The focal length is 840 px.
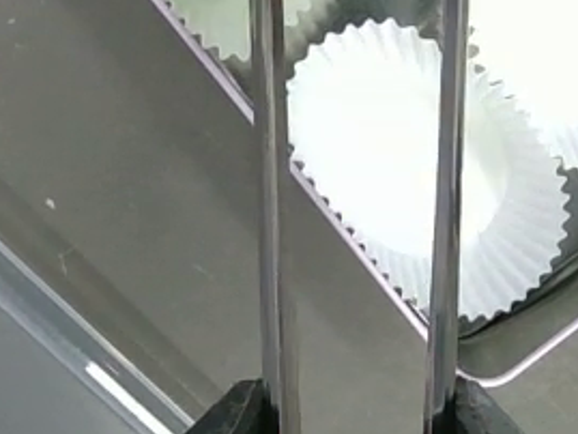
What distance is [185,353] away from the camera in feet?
0.839

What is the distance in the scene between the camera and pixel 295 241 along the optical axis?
0.825ft

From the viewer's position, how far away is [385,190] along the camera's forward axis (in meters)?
0.221

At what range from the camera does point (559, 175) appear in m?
0.220

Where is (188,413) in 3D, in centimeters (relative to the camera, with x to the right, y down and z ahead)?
(-3.1, 6.0, 25.7)

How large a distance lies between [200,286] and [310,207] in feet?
0.133

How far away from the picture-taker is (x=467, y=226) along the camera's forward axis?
0.732ft

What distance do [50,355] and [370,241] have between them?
0.106 metres

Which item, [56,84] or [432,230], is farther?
[56,84]

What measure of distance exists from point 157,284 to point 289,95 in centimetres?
7.1

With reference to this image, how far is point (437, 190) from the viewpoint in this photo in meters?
0.221

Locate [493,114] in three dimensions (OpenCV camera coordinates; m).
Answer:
(0.053, -0.026, 0.219)

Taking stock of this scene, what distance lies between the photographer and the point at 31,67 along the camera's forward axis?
9.75 inches

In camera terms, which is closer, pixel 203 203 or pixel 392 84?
pixel 392 84

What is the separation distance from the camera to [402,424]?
25.7cm

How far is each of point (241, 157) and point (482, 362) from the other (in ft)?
0.297

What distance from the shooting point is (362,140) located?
0.723ft

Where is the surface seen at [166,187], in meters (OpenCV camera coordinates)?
(-0.035, -0.008, 0.251)

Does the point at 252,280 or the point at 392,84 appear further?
the point at 252,280

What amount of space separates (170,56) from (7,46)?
46mm

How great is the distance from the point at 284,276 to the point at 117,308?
0.168 ft
